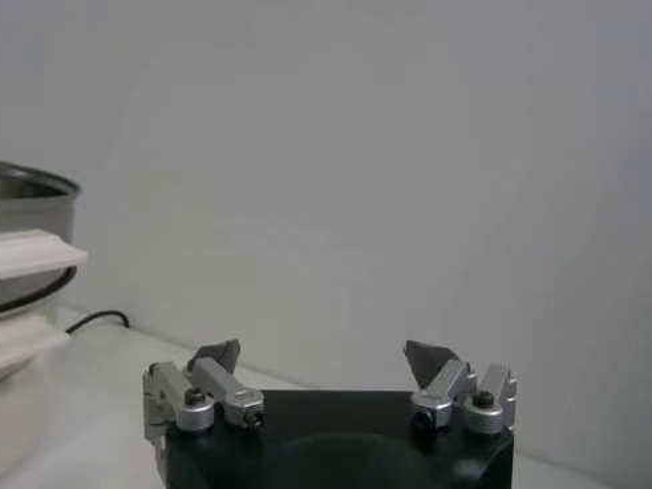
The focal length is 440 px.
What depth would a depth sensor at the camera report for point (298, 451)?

About 13.4 centimetres.

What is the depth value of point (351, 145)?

About 52.1 centimetres.

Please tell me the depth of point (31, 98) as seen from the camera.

About 62.0 centimetres.

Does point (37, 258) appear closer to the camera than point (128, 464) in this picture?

Yep.

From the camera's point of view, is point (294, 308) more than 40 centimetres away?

Yep.

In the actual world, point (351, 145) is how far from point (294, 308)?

About 21.3 centimetres.

